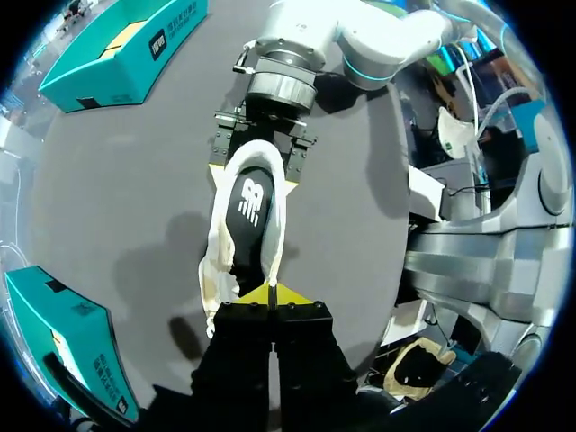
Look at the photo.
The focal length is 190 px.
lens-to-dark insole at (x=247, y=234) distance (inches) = 9.9
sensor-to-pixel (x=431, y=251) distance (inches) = 21.1
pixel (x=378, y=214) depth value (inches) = 14.1
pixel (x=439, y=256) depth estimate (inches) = 19.2
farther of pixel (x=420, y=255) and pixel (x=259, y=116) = pixel (x=420, y=255)
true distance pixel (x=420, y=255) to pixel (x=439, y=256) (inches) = 3.5
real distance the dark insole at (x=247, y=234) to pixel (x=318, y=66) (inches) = 9.6
